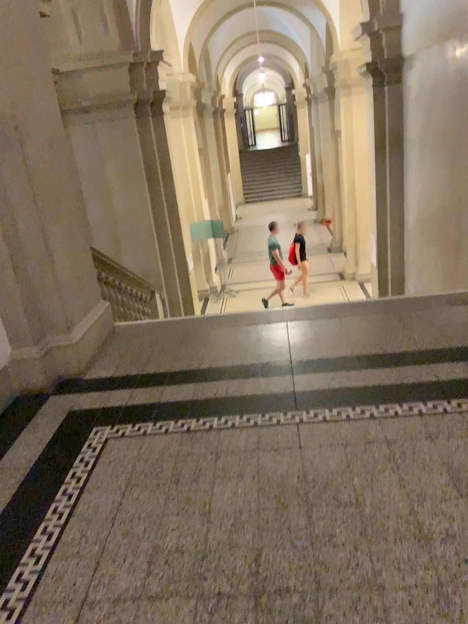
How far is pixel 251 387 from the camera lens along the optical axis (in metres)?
3.15

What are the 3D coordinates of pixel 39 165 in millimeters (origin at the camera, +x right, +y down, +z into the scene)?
(-1240, -891, 3322)

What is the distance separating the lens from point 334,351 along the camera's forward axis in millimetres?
3449

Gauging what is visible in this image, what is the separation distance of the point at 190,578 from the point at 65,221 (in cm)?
246

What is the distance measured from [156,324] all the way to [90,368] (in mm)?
794

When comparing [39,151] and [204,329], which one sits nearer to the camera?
[39,151]

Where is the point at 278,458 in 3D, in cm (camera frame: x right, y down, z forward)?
(21, 71, 242)

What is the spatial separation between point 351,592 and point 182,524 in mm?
705

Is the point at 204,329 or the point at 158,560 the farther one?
the point at 204,329

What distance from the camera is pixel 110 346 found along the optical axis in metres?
3.94

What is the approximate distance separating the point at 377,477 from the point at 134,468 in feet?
3.69

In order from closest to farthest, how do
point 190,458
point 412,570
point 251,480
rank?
point 412,570, point 251,480, point 190,458

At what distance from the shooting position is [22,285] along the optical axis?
10.6 ft

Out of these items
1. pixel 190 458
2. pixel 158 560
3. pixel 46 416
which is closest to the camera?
pixel 158 560

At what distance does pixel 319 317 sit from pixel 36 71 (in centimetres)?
260

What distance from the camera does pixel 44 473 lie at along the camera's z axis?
8.32ft

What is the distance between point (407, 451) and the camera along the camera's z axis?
2348mm

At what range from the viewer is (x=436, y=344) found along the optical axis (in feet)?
10.9

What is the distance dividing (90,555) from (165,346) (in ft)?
6.51

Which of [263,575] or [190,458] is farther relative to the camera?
[190,458]

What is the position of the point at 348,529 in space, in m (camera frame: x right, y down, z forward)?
(0.44, 0.85, 1.96)

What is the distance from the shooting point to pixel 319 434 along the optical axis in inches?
101

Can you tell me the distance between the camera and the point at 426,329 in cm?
356
